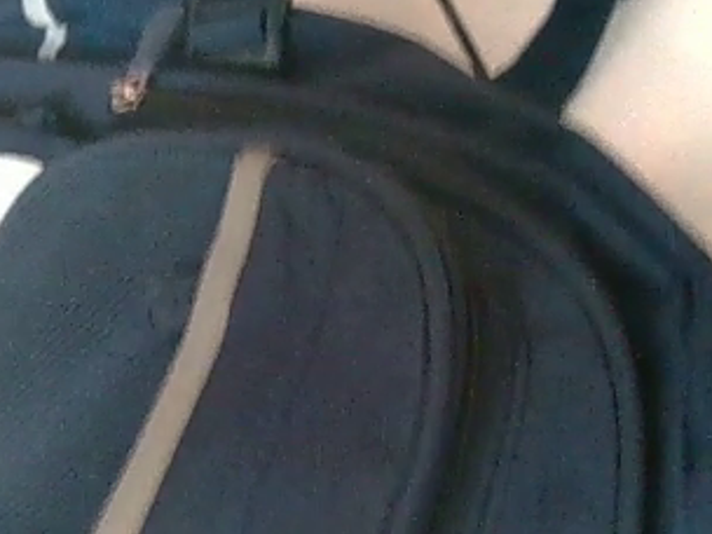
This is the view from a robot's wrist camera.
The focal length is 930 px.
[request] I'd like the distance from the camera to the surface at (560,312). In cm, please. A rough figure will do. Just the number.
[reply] 19
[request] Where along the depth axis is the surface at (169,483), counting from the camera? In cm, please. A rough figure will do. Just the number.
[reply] 20
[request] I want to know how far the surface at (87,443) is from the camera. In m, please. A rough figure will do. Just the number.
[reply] 0.21
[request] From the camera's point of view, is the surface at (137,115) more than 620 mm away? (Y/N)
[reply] N.
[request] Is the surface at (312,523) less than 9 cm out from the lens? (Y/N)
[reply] N.
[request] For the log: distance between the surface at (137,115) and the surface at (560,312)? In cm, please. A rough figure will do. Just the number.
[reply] 14
